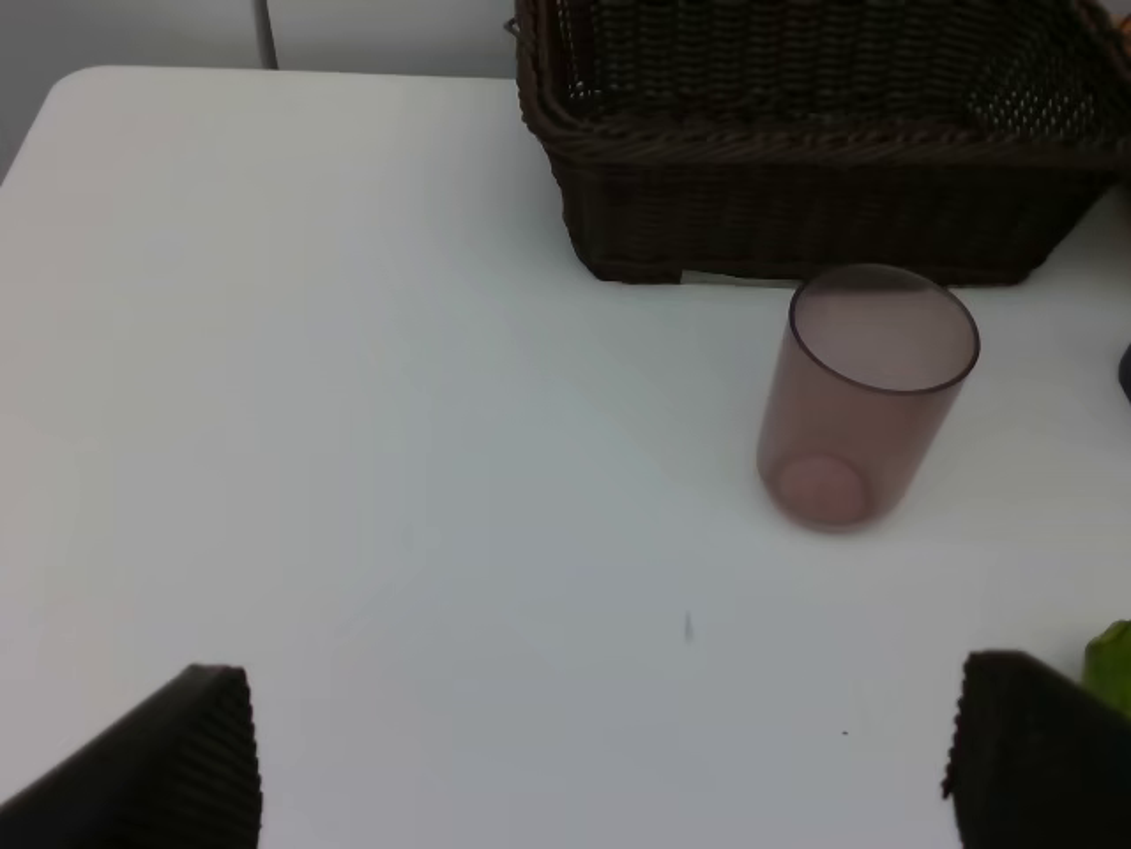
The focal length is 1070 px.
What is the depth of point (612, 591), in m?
0.422
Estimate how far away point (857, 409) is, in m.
0.382
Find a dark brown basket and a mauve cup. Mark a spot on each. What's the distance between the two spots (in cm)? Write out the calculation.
Dark brown basket: pixel (725, 137), depth: about 45.7 cm
Mauve cup: pixel (880, 345), depth: about 42.2 cm
Offset across the image: about 10.7 cm
Depth offset = 45.7 - 42.2 = 3.5 cm
Distance = sqrt(offset across the image^2 + depth offset^2) = sqrt(10.7^2 + 3.5^2) = 11.3 cm
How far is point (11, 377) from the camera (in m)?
0.476
